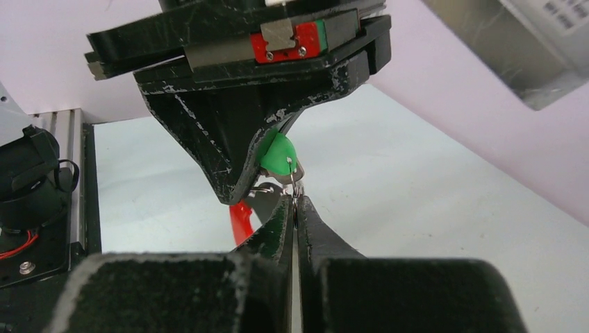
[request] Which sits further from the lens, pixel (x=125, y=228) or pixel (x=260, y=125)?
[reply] Pixel (x=125, y=228)
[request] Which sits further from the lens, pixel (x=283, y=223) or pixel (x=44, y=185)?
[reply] Pixel (x=44, y=185)
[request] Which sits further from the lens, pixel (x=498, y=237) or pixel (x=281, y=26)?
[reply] Pixel (x=498, y=237)
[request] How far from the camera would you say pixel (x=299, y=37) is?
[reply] 7.3 centimetres
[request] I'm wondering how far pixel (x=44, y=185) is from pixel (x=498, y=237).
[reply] 63.2 centimetres
